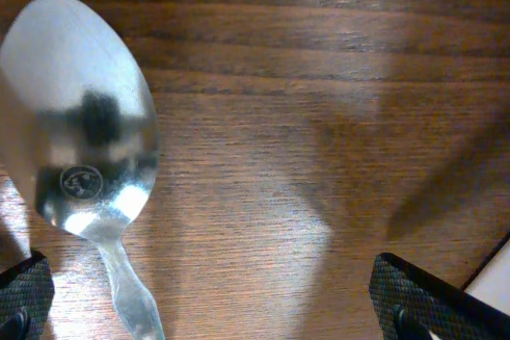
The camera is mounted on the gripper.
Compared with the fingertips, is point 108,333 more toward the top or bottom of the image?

bottom

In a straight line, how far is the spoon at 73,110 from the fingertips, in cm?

6.1 centimeters

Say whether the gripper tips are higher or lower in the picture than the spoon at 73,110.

lower

